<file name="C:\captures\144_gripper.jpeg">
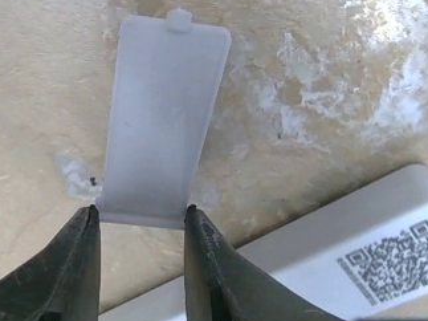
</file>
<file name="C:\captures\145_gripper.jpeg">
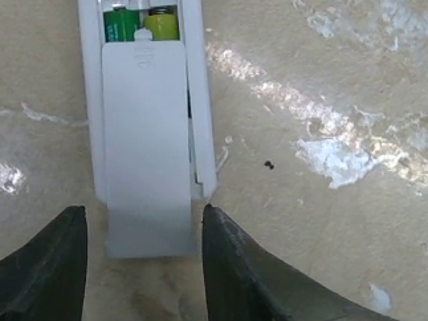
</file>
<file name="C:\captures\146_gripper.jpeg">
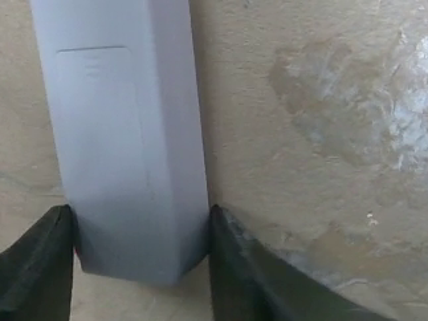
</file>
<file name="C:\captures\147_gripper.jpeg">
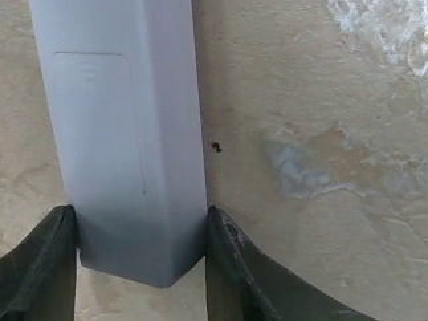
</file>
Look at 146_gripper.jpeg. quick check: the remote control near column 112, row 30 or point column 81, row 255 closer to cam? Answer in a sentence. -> The nearer one is the remote control near column 112, row 30.
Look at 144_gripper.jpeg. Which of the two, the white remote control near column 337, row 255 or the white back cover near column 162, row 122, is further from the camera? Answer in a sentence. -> The white remote control is deeper.
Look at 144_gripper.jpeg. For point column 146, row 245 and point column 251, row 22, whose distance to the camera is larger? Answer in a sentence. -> It would be point column 146, row 245.
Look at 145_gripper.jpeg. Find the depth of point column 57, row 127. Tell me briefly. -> Estimated at 0.165 m.
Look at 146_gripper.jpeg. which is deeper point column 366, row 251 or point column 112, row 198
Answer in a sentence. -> Point column 366, row 251, it's more distant.
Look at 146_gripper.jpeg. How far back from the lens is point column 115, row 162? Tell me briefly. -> About 0.125 m from the camera.
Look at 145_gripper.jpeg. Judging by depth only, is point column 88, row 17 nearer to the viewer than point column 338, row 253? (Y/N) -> Y
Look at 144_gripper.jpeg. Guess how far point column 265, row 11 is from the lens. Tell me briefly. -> Looks like 0.140 m.
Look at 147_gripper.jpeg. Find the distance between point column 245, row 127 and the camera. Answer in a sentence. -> The camera is 0.145 m from point column 245, row 127.
